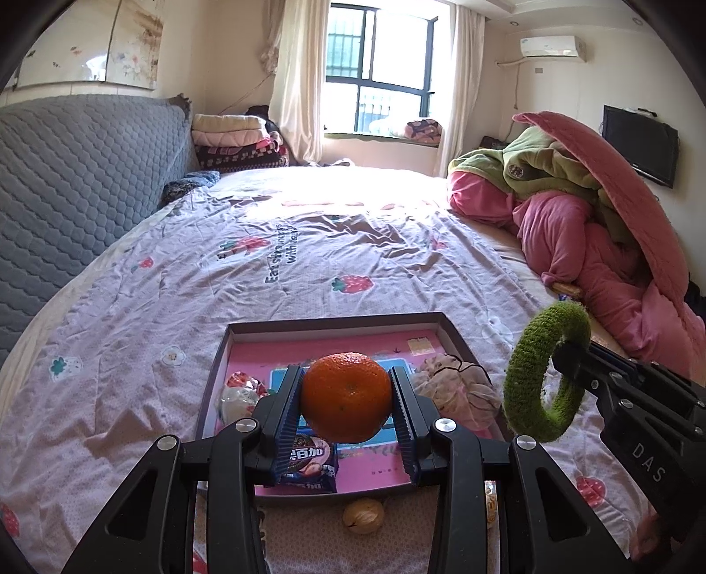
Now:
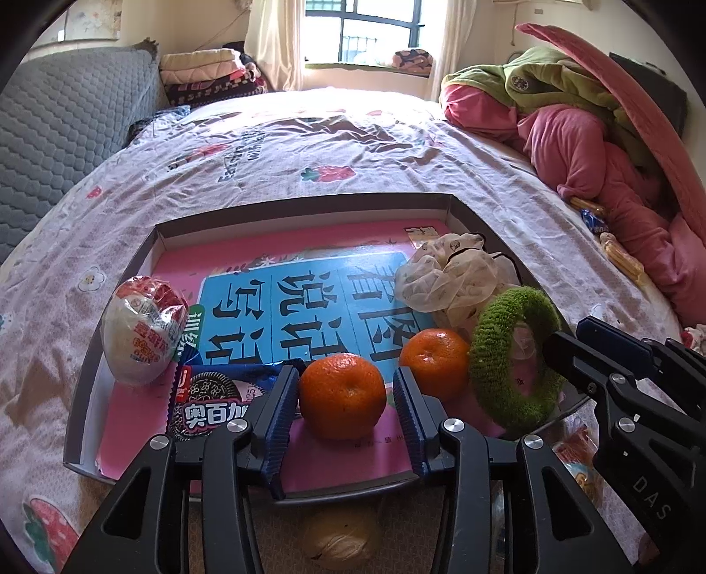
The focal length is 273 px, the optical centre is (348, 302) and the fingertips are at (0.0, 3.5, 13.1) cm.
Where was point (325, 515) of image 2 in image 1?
[358, 502]
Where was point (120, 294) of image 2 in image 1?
[229, 384]
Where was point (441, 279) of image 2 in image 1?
[426, 388]
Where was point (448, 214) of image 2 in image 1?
[439, 326]
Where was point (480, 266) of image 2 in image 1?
[445, 379]
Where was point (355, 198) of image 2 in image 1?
[373, 317]
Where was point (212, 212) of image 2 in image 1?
[270, 321]
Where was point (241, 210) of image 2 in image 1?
[292, 323]
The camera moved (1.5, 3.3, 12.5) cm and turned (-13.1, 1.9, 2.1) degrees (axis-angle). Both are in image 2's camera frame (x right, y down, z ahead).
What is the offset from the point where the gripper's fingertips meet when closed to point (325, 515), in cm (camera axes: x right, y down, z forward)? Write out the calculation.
In image 1: (358, 502)
Lens distortion: too large to triangulate
Estimated depth ≈ 8.2 cm
Right of the camera ≈ -0.9 cm
Down from the camera ≈ 8.2 cm
From the fingertips = (right, down, depth) - fingertips = (-0.9, 8.2, 8.2) - (0.0, 3.5, 13.1) = (-0.9, 4.7, -4.9) cm
If I closed now, would that point be between the fingertips? no
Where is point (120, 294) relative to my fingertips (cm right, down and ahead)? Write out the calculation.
In image 1: (229, 384)
Lens distortion: too large to triangulate
Estimated depth ≈ 11.8 cm
Right of the camera ≈ -13.4 cm
Down from the camera ≈ -0.5 cm
From the fingertips = (right, down, depth) - fingertips = (-13.4, -0.5, 11.8) - (0.0, 3.5, 13.1) = (-13.4, -4.0, -1.3) cm
If I closed now, would that point be between the fingertips? no
